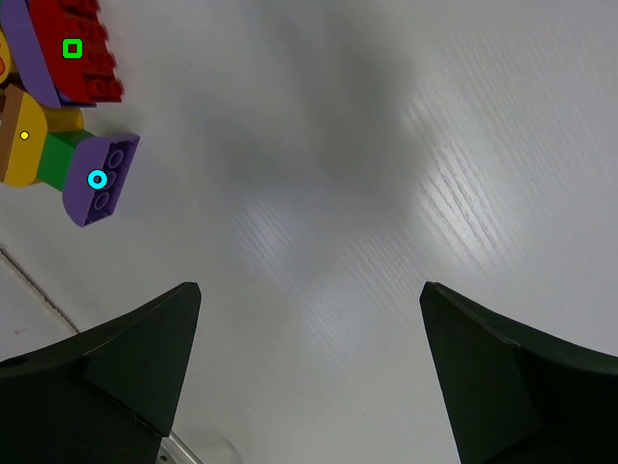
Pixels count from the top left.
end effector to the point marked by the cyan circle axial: 10 centimeters
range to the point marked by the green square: 21 centimeters
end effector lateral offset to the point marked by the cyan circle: left 13 centimeters
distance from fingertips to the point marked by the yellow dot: 21 centimeters
